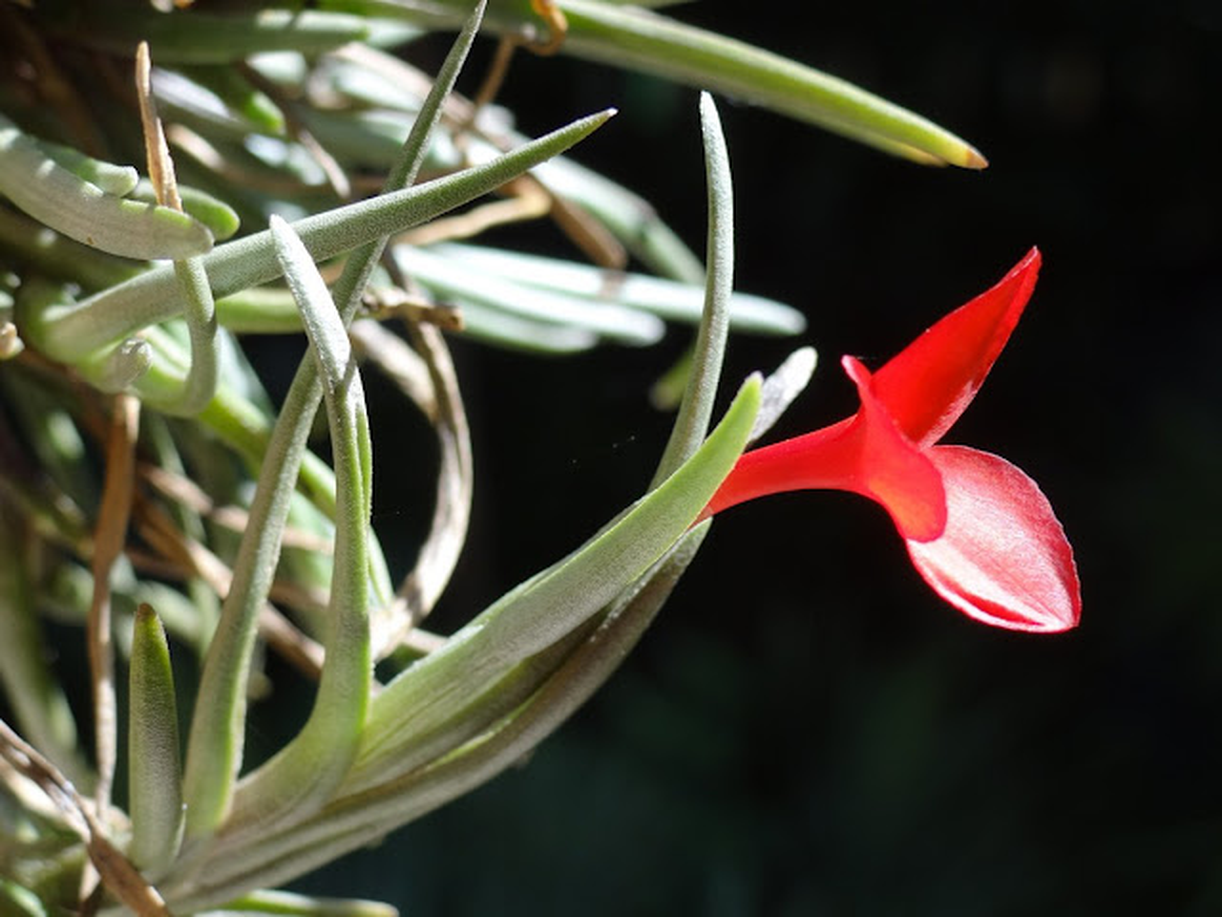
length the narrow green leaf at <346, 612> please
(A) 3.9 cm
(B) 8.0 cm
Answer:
A
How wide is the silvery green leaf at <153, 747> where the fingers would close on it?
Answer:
0.3 cm
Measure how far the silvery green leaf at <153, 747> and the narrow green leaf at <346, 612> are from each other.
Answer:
1.6 cm
